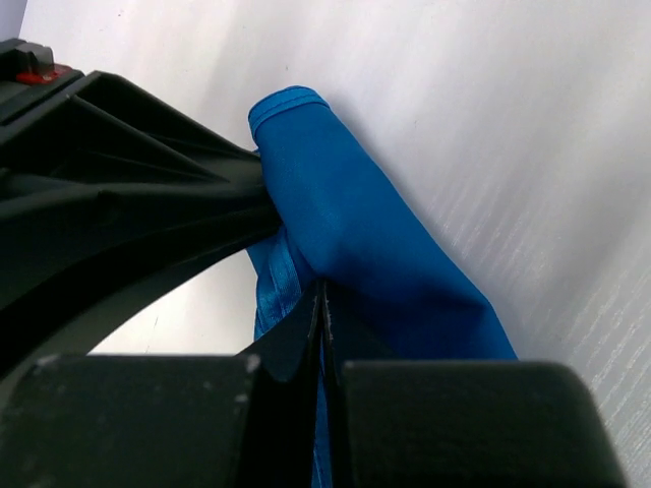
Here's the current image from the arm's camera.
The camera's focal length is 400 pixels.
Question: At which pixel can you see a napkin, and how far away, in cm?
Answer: (356,224), 12.5 centimeters

